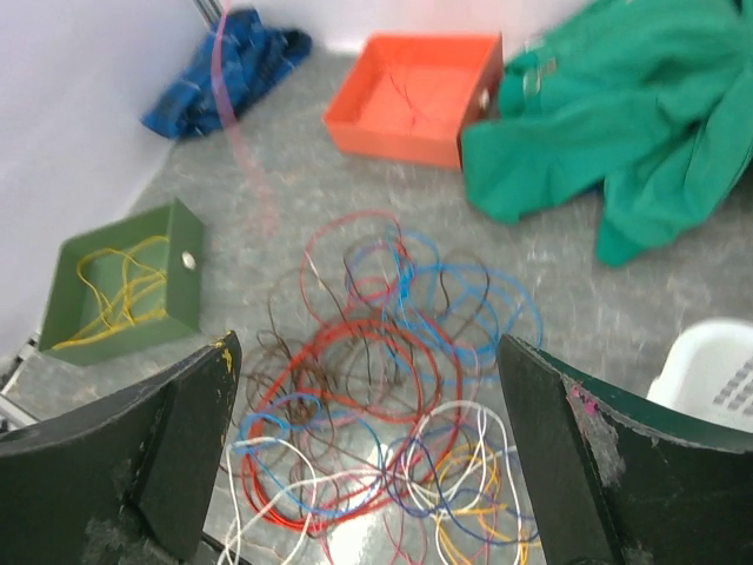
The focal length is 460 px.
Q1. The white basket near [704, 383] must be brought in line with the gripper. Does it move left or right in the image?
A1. left

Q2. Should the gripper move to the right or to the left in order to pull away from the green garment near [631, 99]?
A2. left

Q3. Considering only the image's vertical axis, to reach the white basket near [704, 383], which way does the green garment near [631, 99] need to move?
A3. down

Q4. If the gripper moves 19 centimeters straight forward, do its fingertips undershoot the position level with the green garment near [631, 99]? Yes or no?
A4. Yes

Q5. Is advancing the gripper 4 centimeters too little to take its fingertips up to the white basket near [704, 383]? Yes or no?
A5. Yes

